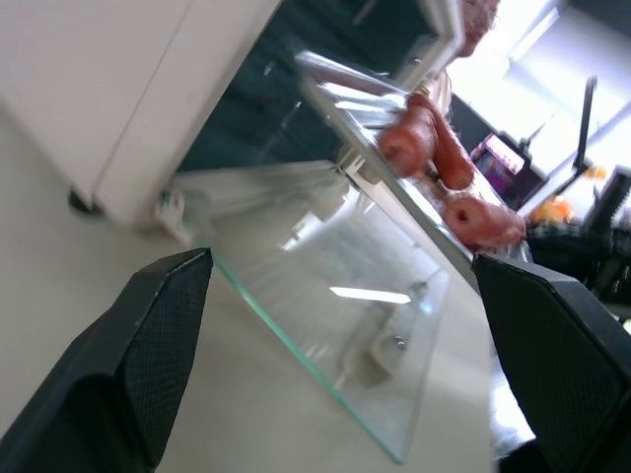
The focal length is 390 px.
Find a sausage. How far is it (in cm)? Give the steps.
Position in the image: (483, 224)
Edges: (474, 247), (490, 204)
Size in pixels = sqrt((490 - 474)^2 + (247 - 204)^2) = 46 px
Physical size: about 2.2 cm
Depth = focal length * physical size / size in pixels = 390 * 2.2 / 46 = 18.7 cm
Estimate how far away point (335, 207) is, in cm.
38.0
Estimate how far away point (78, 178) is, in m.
0.170
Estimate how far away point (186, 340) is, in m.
0.082
